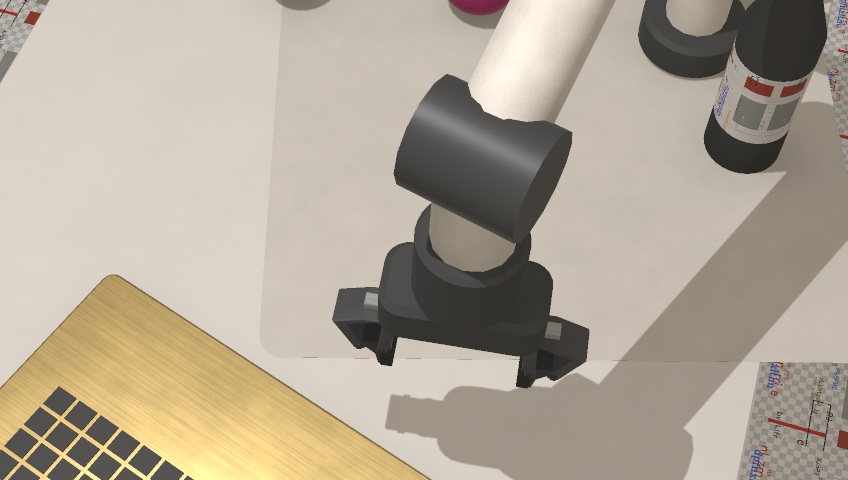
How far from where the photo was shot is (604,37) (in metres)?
1.145

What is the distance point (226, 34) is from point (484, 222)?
50.6 cm

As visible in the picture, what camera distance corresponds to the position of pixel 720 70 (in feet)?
3.676

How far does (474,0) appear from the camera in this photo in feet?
3.649

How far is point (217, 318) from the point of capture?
0.999 meters

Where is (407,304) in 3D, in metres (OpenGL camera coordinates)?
(-0.010, -0.037, -0.803)

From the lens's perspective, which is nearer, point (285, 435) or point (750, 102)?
point (285, 435)

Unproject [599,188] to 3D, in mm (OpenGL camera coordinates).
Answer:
(135, 40, -1066)

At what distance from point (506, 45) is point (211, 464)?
38.8 centimetres

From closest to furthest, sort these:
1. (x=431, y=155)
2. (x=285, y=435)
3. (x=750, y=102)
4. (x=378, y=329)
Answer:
1. (x=431, y=155)
2. (x=378, y=329)
3. (x=285, y=435)
4. (x=750, y=102)

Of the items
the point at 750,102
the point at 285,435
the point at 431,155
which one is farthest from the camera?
the point at 750,102

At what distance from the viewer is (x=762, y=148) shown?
1048mm

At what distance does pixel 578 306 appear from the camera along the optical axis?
1011 millimetres

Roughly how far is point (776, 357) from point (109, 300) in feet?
1.572

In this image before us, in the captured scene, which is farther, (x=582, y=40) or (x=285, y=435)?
(x=285, y=435)

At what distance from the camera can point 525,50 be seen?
0.687 meters

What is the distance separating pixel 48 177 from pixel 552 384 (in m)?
0.415

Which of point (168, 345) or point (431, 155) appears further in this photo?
point (168, 345)

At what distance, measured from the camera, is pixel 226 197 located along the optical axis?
1054 mm

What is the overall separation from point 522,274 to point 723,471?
0.878 feet

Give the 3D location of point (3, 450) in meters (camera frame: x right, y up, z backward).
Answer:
(-0.282, -0.141, -0.930)

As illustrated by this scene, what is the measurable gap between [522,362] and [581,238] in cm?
19.5

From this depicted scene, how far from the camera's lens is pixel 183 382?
3.146 ft
